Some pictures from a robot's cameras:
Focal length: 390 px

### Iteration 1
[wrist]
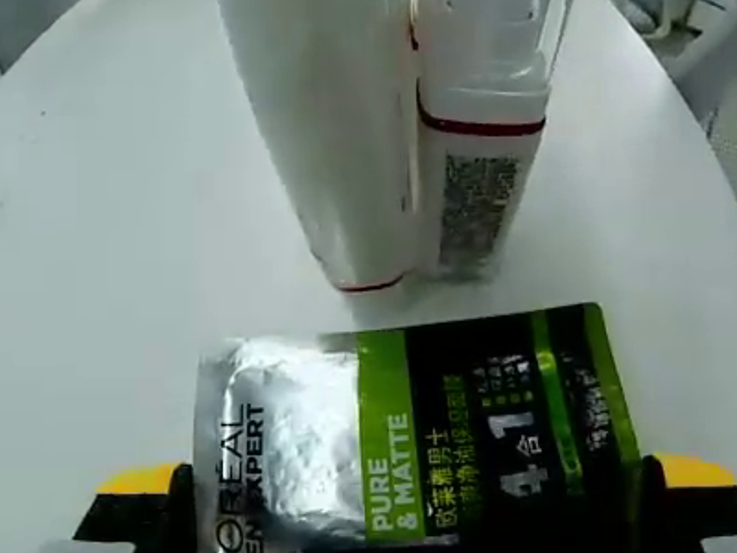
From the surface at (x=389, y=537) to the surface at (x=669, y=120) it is 0.264 metres.

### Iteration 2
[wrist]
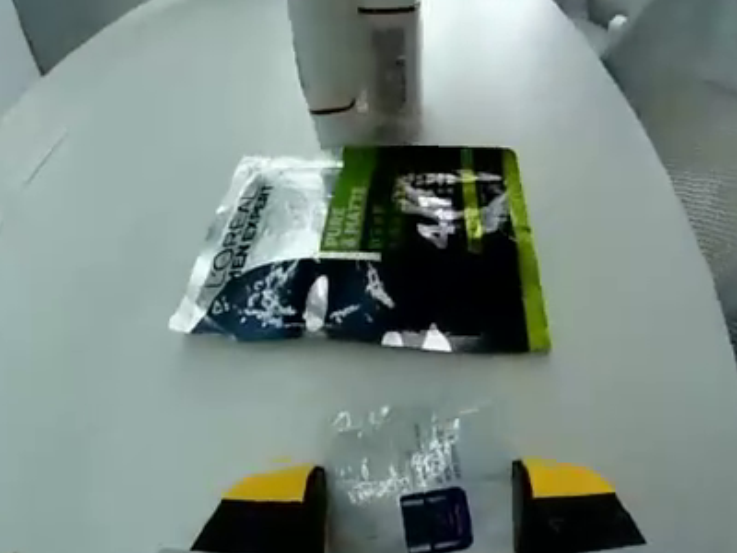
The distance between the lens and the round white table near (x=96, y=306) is 0.178 metres.

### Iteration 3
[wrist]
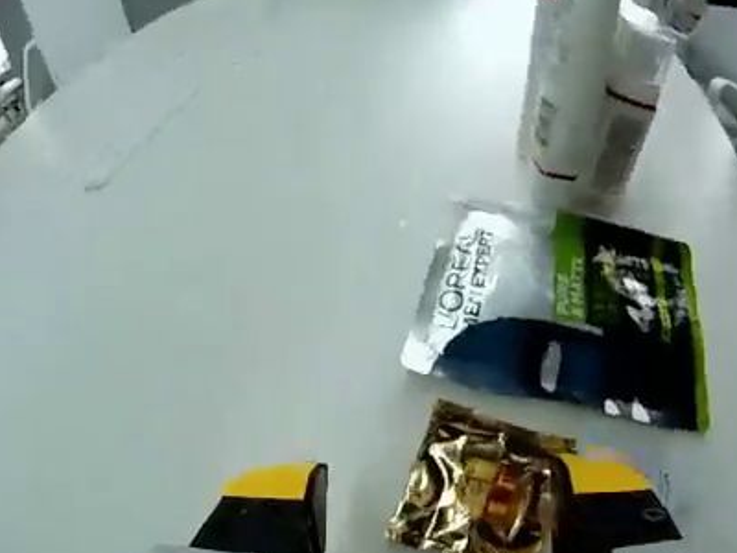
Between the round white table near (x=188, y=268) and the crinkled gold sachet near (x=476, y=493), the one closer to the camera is the crinkled gold sachet.
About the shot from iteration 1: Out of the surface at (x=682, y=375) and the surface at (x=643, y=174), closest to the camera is the surface at (x=682, y=375).

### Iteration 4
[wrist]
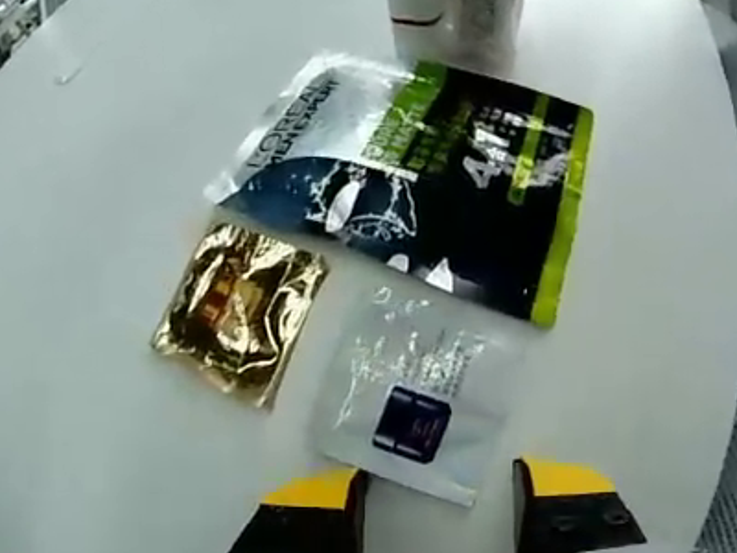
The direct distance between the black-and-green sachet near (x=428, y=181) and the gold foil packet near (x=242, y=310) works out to 0.092 metres.
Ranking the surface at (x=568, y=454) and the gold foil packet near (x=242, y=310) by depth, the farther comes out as the gold foil packet near (x=242, y=310).
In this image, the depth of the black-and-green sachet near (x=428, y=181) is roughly 0.158 metres.
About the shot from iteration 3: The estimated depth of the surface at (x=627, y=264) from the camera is 0.183 metres.

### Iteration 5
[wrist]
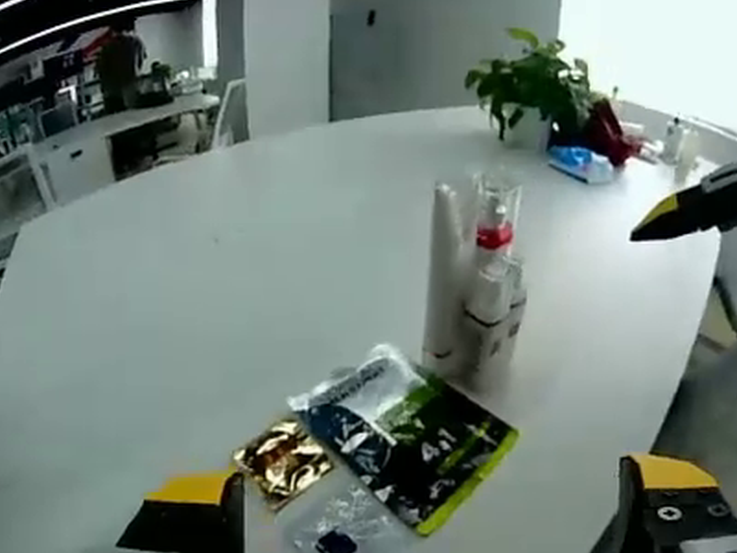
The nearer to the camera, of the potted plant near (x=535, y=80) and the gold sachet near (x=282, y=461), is the gold sachet.
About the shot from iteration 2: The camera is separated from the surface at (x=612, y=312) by 0.141 metres.
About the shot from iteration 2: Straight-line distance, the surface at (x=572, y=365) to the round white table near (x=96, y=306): 0.234 metres.
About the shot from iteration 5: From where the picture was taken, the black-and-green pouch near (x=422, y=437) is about 0.287 metres away.
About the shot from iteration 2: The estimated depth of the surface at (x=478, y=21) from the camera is 0.338 metres.
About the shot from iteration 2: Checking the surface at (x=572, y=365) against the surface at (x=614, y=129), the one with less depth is the surface at (x=572, y=365).
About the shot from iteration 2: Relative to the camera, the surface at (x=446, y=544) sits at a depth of 0.102 metres.
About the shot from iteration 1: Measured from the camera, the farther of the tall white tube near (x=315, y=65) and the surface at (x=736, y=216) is the surface at (x=736, y=216).
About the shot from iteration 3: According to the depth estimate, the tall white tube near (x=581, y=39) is 0.124 metres from the camera.
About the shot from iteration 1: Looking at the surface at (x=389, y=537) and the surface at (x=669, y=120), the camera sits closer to the surface at (x=389, y=537).
